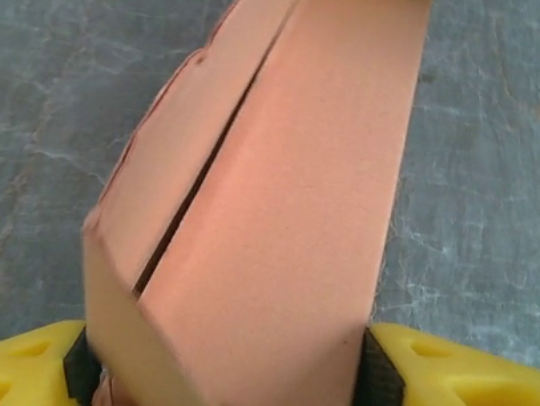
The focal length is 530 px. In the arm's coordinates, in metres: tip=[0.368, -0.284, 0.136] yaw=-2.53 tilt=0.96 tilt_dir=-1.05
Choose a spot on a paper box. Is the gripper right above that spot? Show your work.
Paper box: pixel (234, 233)
Spot straight below the gripper: (227, 348)
Error right in the image: about 0.001 m
Error up in the image: about 0.017 m
Image right, in the arm's axes = (cos(yaw), sin(yaw)) = (cos(-2.53), sin(-2.53)) = (-0.819, -0.574)
Image up, in the arm's axes = (-sin(yaw), cos(yaw)) = (0.574, -0.819)
Move = error right * image right + error up * image up = 0.001 * (-0.819, -0.574) + 0.017 * (0.574, -0.819) = (0.009, -0.014) m
New position = tip + move = (0.368, -0.284) + (0.009, -0.014) = (0.377, -0.298) m
Distance to move = sqrt(0.009^2 + (-0.014)^2) = 0.017 m
Lined up (within 0.02 m)? 0.017 < 0.02, so yes
